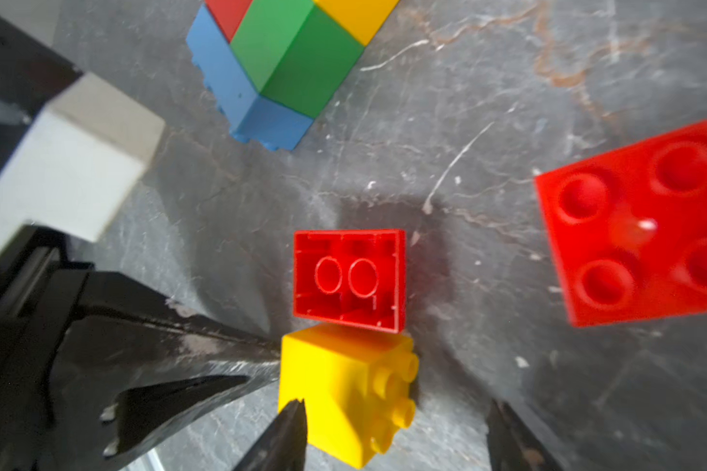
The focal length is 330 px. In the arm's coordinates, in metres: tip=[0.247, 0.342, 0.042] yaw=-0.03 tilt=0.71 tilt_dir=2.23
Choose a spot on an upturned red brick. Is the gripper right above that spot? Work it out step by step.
Upturned red brick: pixel (351, 279)
Spot straight below the gripper: (441, 381)
Offset right in the image ~ -0.025 m
Offset up in the image ~ 0.035 m
Image right, in the arm's axes = (cos(yaw), sin(yaw)) = (cos(-0.03), sin(-0.03)) = (1.000, -0.030)
Image up, in the arm's axes = (-sin(yaw), cos(yaw)) = (0.030, 1.000)
Move = offset right * image right + offset up * image up = -0.025 * (1.000, -0.030) + 0.035 * (0.030, 1.000) = (-0.024, 0.036) m
Goal = tip + move = (0.247, 0.342) + (-0.024, 0.036) = (0.223, 0.378) m
Distance to move = sqrt((-0.024)**2 + 0.036**2) = 0.043 m
Lined up (within 0.02 m)? 0.043 >= 0.02, so no
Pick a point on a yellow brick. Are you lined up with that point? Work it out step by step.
Yellow brick: pixel (341, 388)
Spot straight below the gripper: (441, 381)
Offset right in the image ~ -0.021 m
Offset up in the image ~ 0.004 m
Image right, in the arm's axes = (cos(yaw), sin(yaw)) = (cos(-0.03), sin(-0.03)) = (1.000, -0.030)
Image up, in the arm's axes = (-sin(yaw), cos(yaw)) = (0.030, 1.000)
Move = offset right * image right + offset up * image up = -0.021 * (1.000, -0.030) + 0.004 * (0.030, 1.000) = (-0.021, 0.005) m
Goal = tip + move = (0.247, 0.342) + (-0.021, 0.005) = (0.226, 0.347) m
Distance to move = sqrt((-0.021)**2 + 0.005**2) = 0.022 m
Lined up (within 0.02 m)? 0.022 >= 0.02, so no
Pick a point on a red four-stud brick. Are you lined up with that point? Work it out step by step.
Red four-stud brick: pixel (652, 227)
Spot straight below the gripper: (441, 381)
Offset right in the image ~ 0.059 m
Offset up in the image ~ 0.049 m
Image right, in the arm's axes = (cos(yaw), sin(yaw)) = (cos(-0.03), sin(-0.03)) = (1.000, -0.030)
Image up, in the arm's axes = (-sin(yaw), cos(yaw)) = (0.030, 1.000)
Move = offset right * image right + offset up * image up = 0.059 * (1.000, -0.030) + 0.049 * (0.030, 1.000) = (0.060, 0.047) m
Goal = tip + move = (0.247, 0.342) + (0.060, 0.047) = (0.307, 0.389) m
Distance to move = sqrt(0.060**2 + 0.047**2) = 0.076 m
Lined up (within 0.02 m)? 0.076 >= 0.02, so no
